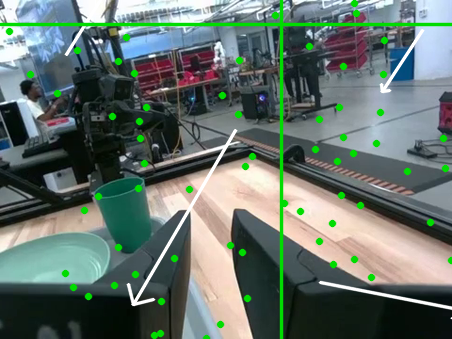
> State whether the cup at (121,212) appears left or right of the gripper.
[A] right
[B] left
[B] left
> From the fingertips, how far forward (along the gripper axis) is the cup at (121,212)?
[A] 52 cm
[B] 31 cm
[B] 31 cm
